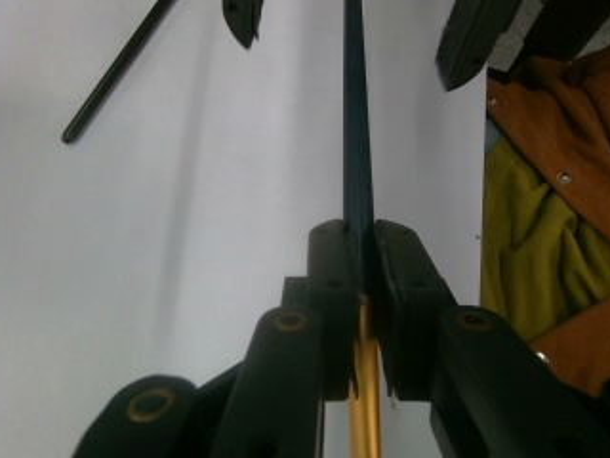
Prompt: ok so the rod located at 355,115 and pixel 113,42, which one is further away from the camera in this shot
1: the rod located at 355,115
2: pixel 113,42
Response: 2: pixel 113,42

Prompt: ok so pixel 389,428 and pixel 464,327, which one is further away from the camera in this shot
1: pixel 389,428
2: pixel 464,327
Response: 1: pixel 389,428

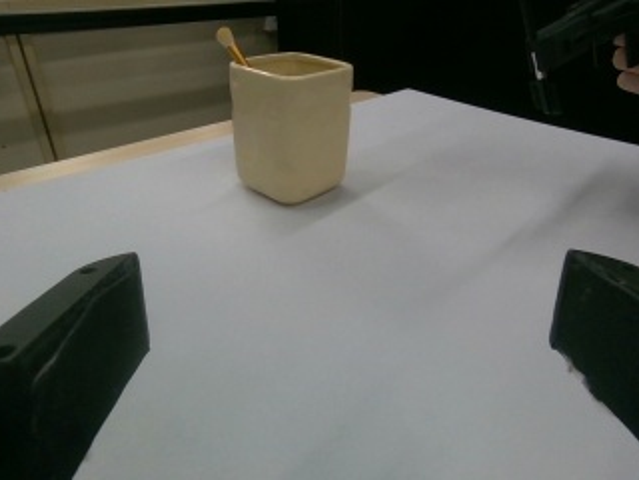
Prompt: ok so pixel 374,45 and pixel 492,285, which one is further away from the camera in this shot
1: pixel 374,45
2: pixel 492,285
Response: 1: pixel 374,45

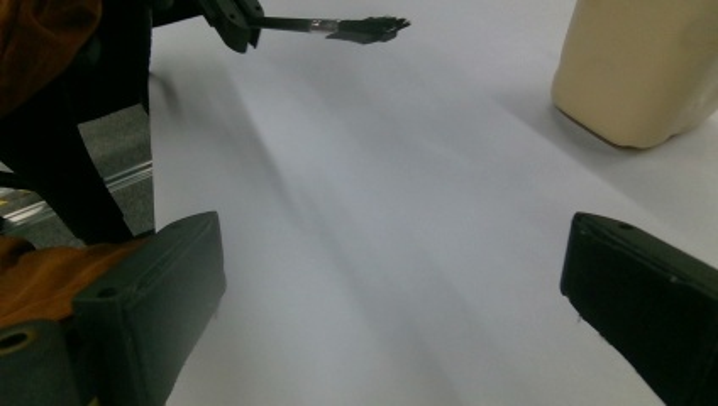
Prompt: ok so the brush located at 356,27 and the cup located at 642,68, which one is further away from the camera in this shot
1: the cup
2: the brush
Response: 1: the cup

